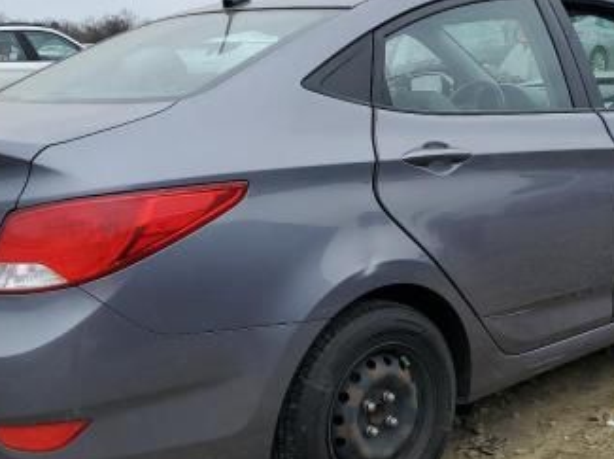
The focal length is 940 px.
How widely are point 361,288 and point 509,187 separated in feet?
2.24

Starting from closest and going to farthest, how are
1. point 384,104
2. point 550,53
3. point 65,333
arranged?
point 65,333 < point 384,104 < point 550,53

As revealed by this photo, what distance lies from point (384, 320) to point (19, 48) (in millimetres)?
10681

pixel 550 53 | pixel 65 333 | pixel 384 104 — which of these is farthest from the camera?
pixel 550 53

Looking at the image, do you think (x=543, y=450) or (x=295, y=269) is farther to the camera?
(x=543, y=450)

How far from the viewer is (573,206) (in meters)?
3.06

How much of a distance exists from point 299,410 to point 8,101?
1.40 metres

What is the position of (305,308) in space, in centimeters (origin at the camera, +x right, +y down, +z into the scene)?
(0, 20, 239)

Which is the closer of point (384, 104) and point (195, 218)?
point (195, 218)

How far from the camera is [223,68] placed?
106 inches

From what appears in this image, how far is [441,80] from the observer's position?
9.60 feet

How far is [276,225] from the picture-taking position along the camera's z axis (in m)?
2.37

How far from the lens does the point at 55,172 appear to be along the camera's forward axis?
224cm

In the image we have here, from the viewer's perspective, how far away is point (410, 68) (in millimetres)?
2862

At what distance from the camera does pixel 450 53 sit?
3008mm

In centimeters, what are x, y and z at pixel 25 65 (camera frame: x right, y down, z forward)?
(-352, -206, 1210)

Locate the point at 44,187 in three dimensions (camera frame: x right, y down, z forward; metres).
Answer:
(-0.61, -0.10, 2.23)

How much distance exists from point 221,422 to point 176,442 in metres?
0.12

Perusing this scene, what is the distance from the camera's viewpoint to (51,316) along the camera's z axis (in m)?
2.19

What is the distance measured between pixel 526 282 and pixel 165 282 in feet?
4.18

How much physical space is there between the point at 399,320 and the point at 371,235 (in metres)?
0.27

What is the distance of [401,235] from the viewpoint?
261 cm

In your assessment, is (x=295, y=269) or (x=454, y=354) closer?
(x=295, y=269)
